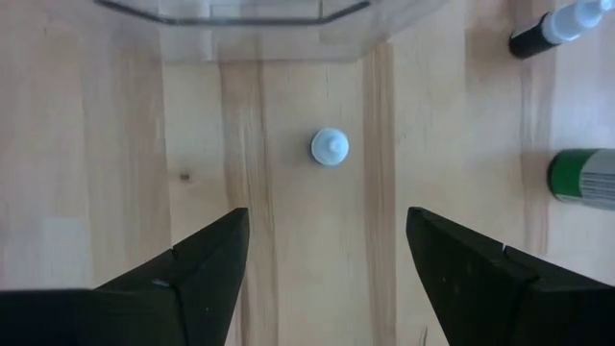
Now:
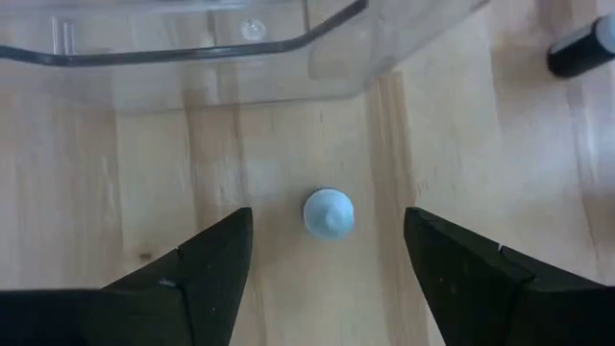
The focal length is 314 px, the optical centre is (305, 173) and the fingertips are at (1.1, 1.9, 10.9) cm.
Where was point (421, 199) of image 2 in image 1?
[399, 146]
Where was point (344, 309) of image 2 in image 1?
[335, 224]
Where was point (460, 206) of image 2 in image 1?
[429, 155]
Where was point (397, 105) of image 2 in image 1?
[387, 70]
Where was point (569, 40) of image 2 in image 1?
[524, 29]
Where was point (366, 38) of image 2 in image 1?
[367, 22]
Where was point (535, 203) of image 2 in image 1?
[486, 157]
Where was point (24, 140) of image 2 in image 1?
[87, 78]
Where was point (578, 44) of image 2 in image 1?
[530, 33]
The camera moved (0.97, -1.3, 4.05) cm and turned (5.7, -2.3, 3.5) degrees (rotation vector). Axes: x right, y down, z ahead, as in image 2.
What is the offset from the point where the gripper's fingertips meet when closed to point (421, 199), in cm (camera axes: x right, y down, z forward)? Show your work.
In image 1: (399, 146)
Lens distortion: small
Corrected for the turn = (399, 146) rotated by (-5.7, 2.3, -3.5) degrees = (412, 171)
Shift in y = 171 - 199 = -28 px
Pixels from centre = 171 - 173 = -2 px
Depth = (focal length × move down - pixels from centre × move ahead) / shift = (314 × (-1.3) - (-2) × 4.05) / (-28) = (-408.2 - (-8.1)) / (-28) = -400.1 / (-28) = 14.3 cm
Right of the camera = (x - centre x) × depth / focal length = (421 - 305) × 14.3 / 314 = 5.3 cm
Down from the camera = (y - centre y) × depth / focal length = (199 - 173) × 14.3 / 314 = 1.2 cm
Offset = (right, down, depth) - fingertips = (5.3, 1.2, 14.3) - (1.1, 1.9, 10.9) = (4.2, -0.7, 3.4) cm
Would the fingertips close on that exact spot? no
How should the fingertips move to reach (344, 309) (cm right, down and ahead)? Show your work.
In image 1: (335, 224)
Lens distortion: small
Corrected for the turn = (335, 224) rotated by (-5.7, 2.3, -3.5) degrees = (353, 255)
Shift in y = 255 - 309 = -54 px
Pixels from centre = 255 - 173 = 82 px
Depth = (focal length × move down - pixels from centre × move ahead) / shift = (314 × (-1.3) - 82 × 4.05) / (-54) = (-408.2 - 332.1) / (-54) = -740.3 / (-54) = 13.7 cm
Right of the camera = (x - centre x) × depth / focal length = (344 - 305) × 13.7 / 314 = 1.7 cm
Down from the camera = (y - centre y) × depth / focal length = (309 - 173) × 13.7 / 314 = 5.9 cm
Offset = (right, down, depth) - fingertips = (1.7, 5.9, 13.7) - (1.1, 1.9, 10.9) = (0.6, 4.0, 2.8) cm
Would the fingertips close on that exact spot? no
